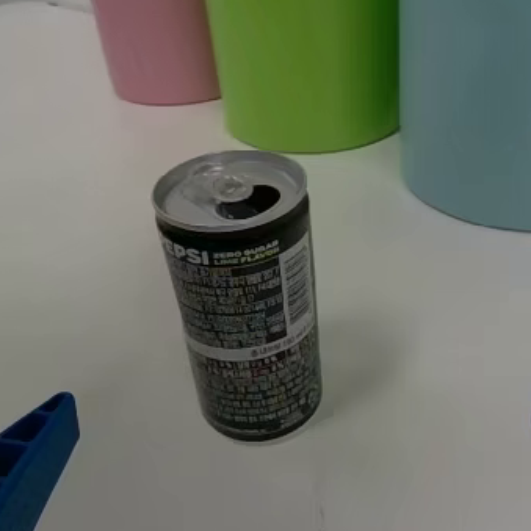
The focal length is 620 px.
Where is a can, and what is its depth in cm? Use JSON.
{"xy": [238, 259], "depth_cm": 19.5}
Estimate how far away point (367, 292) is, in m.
0.320
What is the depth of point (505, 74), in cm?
31.2
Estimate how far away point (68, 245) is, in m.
0.375
